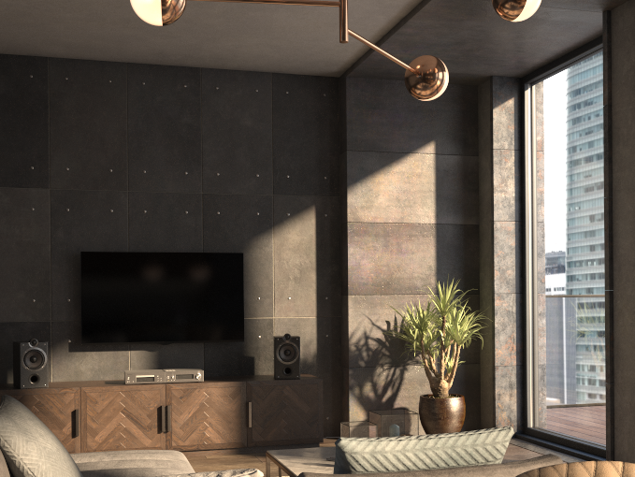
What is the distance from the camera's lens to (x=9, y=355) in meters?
6.27

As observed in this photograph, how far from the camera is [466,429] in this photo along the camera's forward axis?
700cm

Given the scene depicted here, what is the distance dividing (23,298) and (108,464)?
2.83 meters

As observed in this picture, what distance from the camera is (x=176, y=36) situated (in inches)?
238

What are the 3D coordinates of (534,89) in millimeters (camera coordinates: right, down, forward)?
(1778, -1215, 6858)

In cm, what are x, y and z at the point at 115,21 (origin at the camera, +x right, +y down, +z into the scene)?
(-137, -146, 575)

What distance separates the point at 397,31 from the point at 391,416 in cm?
291

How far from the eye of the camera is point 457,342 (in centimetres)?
643

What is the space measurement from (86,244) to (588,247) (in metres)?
3.81

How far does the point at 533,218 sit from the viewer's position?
6.80 meters

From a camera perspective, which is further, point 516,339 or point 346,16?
point 516,339

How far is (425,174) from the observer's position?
7.08m

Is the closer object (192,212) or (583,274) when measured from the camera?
(583,274)

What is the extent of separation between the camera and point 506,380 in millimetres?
6764

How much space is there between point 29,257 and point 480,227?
370 centimetres

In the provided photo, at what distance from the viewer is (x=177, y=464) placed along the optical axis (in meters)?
3.98

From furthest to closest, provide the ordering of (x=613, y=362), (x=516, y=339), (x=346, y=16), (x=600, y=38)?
(x=516, y=339) → (x=600, y=38) → (x=613, y=362) → (x=346, y=16)

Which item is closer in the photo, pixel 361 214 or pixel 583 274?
pixel 583 274

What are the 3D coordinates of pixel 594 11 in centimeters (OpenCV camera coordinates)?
(179, -146, 545)

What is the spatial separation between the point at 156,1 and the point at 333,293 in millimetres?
4417

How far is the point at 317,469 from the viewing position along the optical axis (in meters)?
3.99

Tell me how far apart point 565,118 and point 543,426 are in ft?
7.98

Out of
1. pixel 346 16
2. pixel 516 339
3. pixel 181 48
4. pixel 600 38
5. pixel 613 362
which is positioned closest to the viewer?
pixel 346 16
